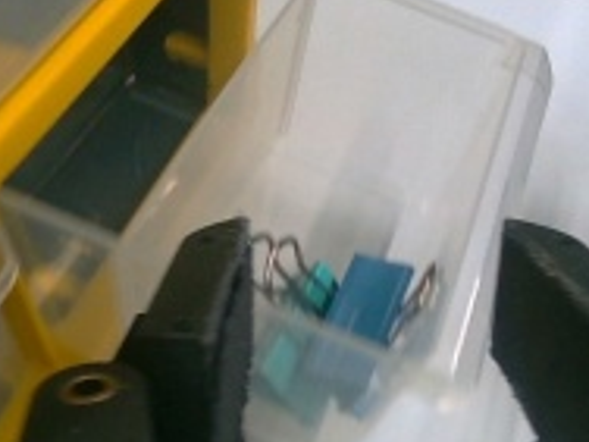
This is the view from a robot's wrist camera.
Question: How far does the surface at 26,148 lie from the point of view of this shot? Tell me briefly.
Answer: Roughly 14.1 cm from the viewpoint.

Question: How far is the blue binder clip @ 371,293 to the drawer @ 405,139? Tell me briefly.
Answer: Best guess: 6.8 cm.

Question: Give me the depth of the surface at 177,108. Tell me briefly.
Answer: Around 26.7 cm.

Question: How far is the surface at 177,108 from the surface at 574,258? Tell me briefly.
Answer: Roughly 20.2 cm in a straight line.

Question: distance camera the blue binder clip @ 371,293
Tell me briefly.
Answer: 20.5 cm.

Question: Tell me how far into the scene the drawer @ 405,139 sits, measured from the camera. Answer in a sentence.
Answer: The camera is 24.6 cm from the drawer @ 405,139.

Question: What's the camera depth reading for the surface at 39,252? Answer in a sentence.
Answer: I'd estimate 15.1 cm.

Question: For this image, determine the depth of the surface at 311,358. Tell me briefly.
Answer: Approximately 15.2 cm.

